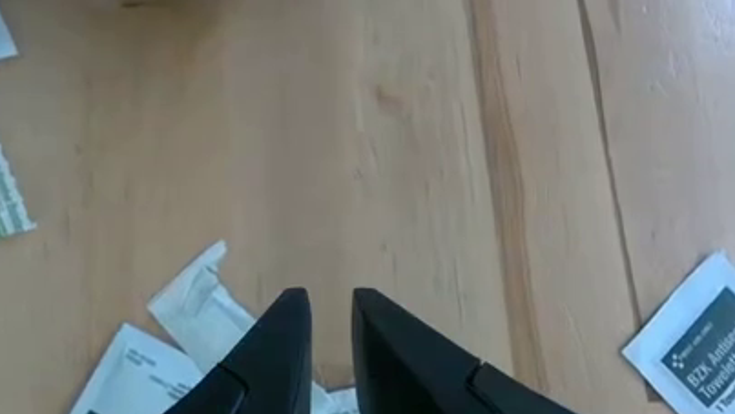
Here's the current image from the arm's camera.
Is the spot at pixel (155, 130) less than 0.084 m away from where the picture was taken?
Nope
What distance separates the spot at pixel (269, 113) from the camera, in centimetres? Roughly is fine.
20 cm
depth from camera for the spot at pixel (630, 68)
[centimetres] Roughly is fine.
23 cm
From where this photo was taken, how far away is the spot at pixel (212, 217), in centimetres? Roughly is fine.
18 cm
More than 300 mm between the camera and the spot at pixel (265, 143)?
Nope
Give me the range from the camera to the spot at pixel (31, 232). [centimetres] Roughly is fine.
17 cm
